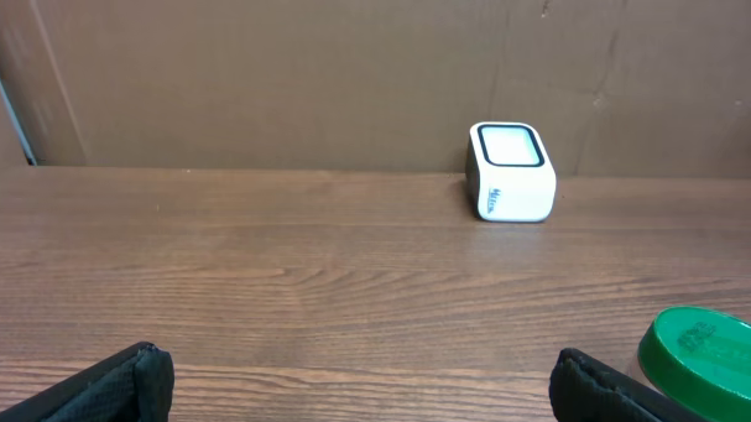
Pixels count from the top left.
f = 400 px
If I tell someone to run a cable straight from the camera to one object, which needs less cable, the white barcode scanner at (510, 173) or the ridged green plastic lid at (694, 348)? the ridged green plastic lid
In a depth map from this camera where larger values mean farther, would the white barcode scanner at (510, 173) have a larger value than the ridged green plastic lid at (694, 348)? yes
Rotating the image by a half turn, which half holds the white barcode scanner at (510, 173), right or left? left
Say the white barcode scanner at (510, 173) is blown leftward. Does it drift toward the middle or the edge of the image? the middle
